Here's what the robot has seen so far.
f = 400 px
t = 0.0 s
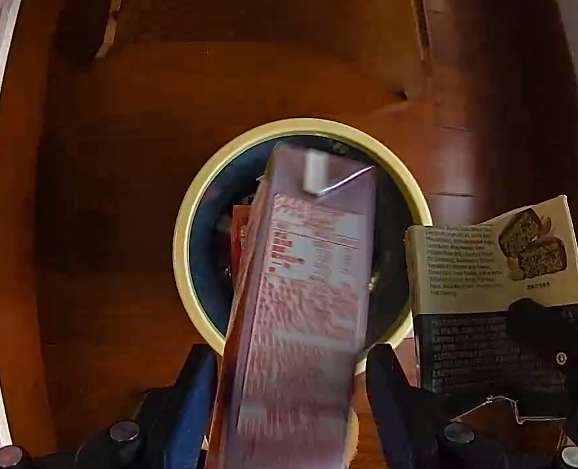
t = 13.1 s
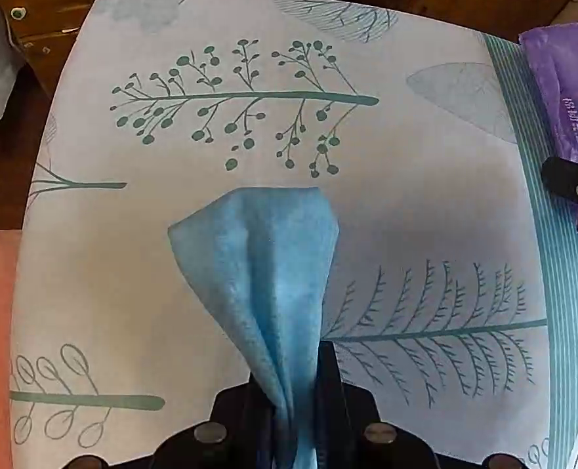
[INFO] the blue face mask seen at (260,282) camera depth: 9.9 centimetres.
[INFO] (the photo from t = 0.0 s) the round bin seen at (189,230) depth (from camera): 33.9 centimetres.
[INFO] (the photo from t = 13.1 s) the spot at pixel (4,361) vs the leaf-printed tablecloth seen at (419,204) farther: The spot at pixel (4,361).
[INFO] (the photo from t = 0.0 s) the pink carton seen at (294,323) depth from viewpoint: 10.9 centimetres.
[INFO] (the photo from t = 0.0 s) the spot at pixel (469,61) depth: 66.0 centimetres.
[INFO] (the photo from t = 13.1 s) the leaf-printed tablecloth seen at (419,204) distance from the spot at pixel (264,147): 7.5 centimetres.
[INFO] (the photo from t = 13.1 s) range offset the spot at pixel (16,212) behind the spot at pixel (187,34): 60.4 centimetres.
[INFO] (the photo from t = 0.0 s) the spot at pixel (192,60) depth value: 56.9 centimetres.
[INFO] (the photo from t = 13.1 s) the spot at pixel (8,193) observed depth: 79.8 centimetres.
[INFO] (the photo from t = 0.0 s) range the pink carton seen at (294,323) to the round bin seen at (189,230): 24.7 centimetres.
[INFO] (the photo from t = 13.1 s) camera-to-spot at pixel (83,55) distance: 17.9 centimetres.
